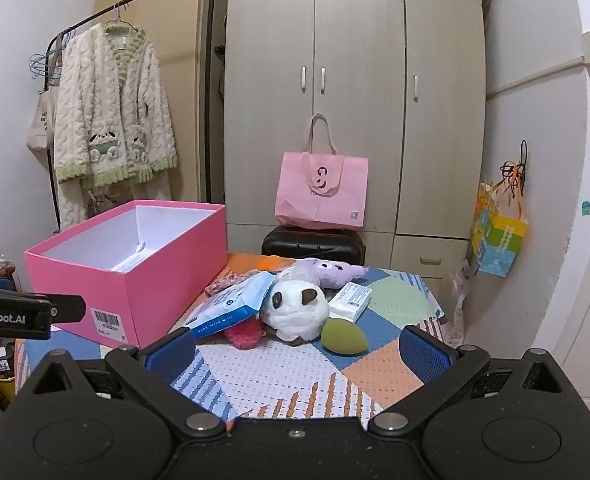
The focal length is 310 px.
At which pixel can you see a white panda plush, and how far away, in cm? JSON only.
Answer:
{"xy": [297, 310], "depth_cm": 34.3}

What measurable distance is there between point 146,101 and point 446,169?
1227 millimetres

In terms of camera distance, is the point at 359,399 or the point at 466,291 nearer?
the point at 359,399

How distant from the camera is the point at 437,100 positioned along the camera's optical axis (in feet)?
3.45

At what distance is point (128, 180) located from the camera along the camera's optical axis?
110.9 cm

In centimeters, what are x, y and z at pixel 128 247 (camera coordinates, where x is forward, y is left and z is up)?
(56.2, 32.4, -1.0)

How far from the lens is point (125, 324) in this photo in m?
0.30

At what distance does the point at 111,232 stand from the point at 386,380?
504mm

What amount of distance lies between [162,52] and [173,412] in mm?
1552

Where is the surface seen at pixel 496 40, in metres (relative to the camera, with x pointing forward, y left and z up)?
(0.893, -0.796, 0.813)

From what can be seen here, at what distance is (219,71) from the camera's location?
1355mm

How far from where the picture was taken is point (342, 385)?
0.30 meters

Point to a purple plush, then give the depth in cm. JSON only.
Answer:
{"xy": [331, 271], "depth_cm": 47.4}

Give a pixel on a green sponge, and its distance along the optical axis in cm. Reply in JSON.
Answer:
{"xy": [344, 336], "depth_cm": 33.8}

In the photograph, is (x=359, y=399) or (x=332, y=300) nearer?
(x=359, y=399)

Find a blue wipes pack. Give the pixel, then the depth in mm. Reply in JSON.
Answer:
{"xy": [233, 301], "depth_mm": 332}

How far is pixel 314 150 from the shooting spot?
1.17 metres

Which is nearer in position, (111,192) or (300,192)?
(300,192)

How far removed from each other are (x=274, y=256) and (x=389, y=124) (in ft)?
2.77

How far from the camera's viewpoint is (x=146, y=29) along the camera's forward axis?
1149 mm

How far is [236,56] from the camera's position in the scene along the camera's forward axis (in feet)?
3.55
